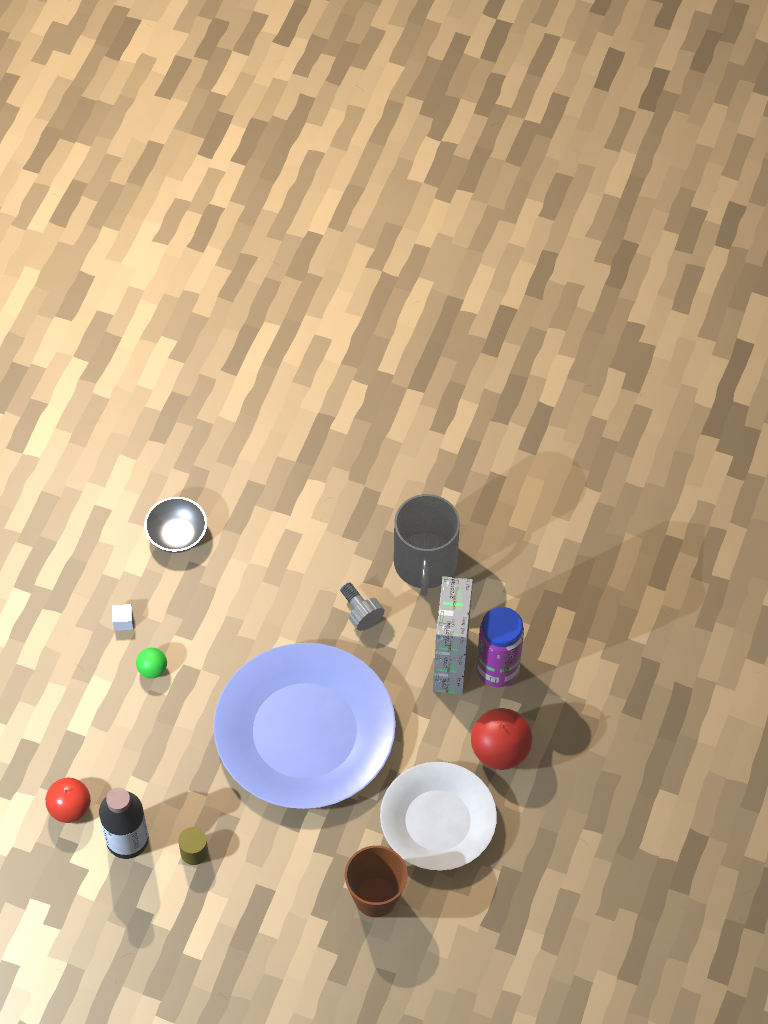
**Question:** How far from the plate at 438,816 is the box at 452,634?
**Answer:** 0.25 m

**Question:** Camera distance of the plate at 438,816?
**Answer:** 3.21 m

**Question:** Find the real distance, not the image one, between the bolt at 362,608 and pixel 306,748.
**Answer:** 0.21 m

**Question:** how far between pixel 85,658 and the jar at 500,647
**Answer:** 0.58 m

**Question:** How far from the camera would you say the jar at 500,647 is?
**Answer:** 3.20 m

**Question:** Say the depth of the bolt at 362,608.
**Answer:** 3.31 m

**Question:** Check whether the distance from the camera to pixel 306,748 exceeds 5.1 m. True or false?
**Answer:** False

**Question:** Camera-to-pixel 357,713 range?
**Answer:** 3.28 m

